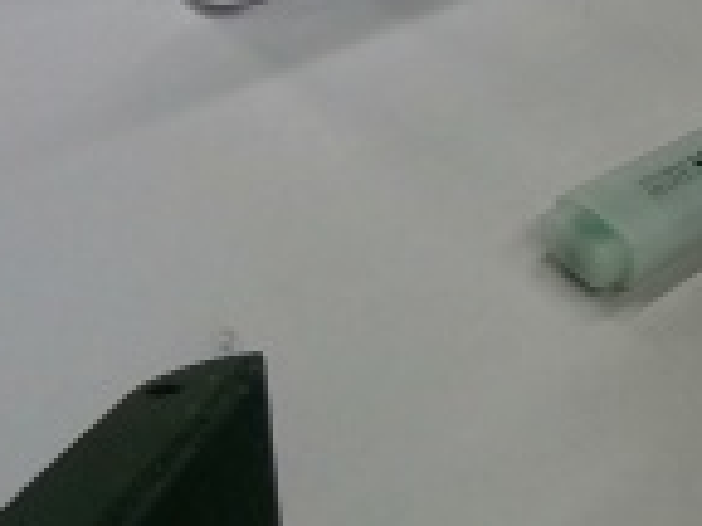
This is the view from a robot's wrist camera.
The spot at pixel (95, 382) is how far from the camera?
Close to 202 mm.

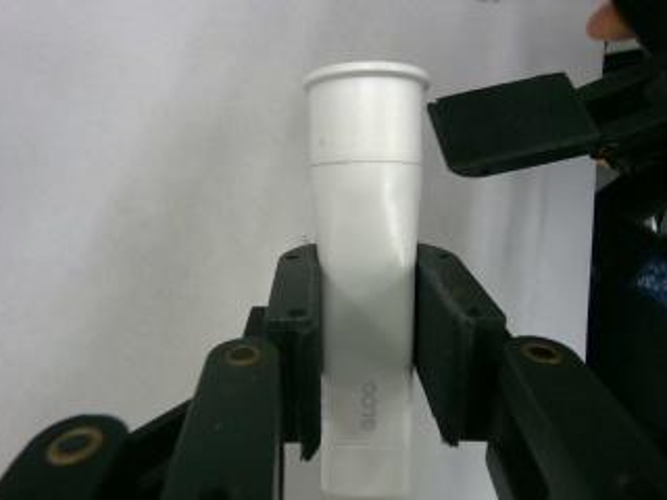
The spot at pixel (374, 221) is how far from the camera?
Close to 78 mm.

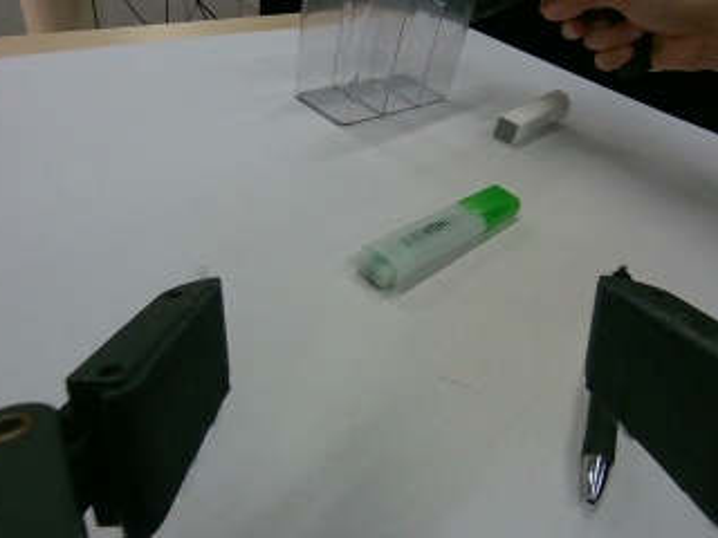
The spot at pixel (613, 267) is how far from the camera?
Close to 282 mm.

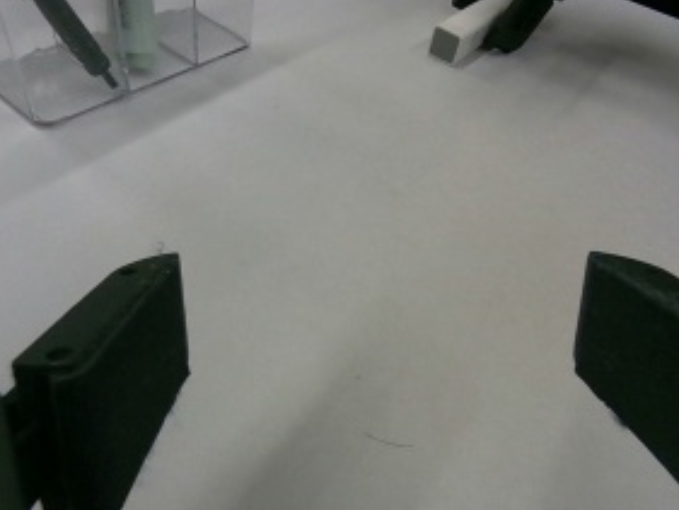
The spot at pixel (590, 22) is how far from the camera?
Close to 397 mm.

